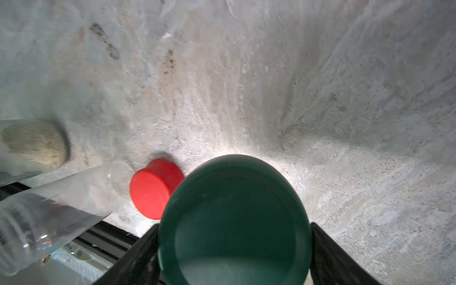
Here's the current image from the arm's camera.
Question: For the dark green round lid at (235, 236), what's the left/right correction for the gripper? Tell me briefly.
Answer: That's 0.1 cm to the right.

